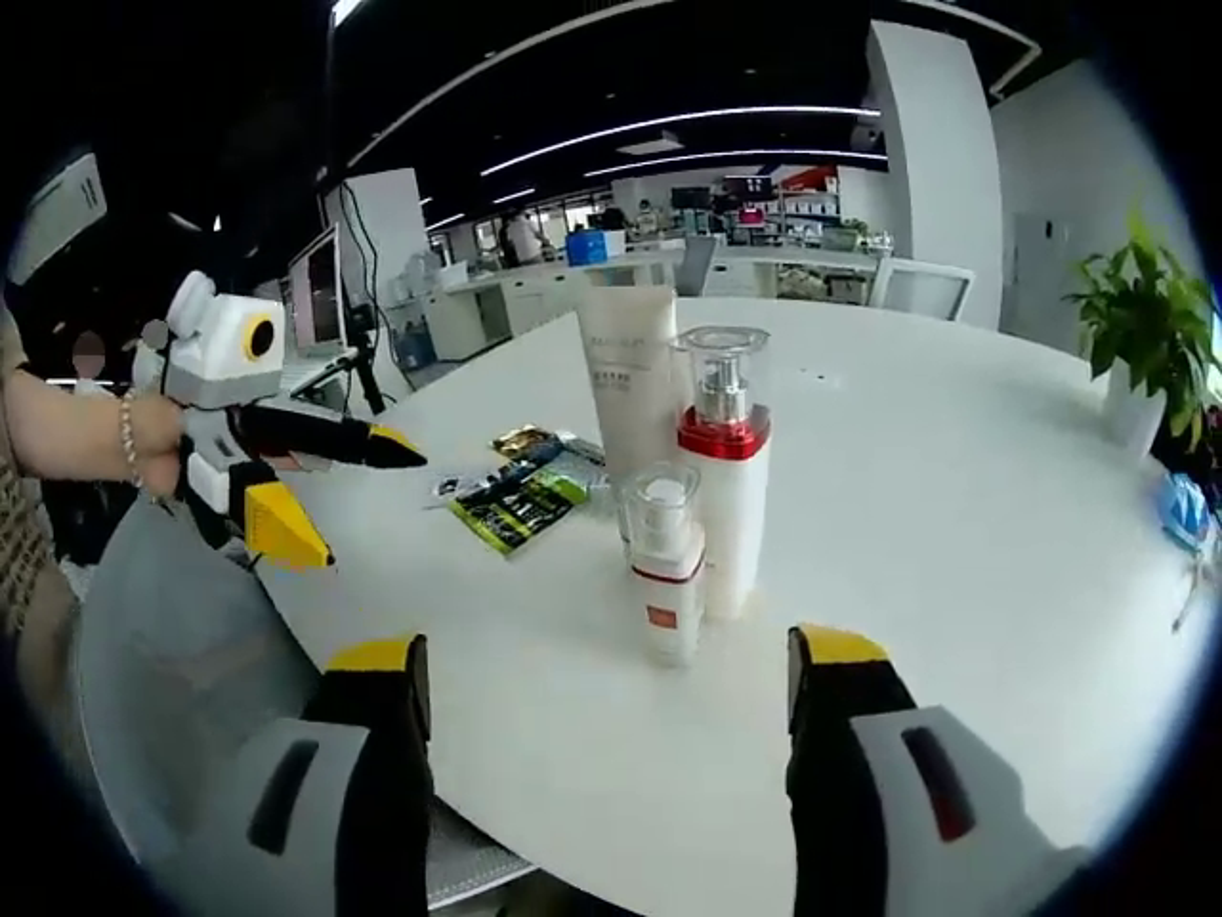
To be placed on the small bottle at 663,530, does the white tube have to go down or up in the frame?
down
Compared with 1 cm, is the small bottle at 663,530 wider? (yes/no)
yes
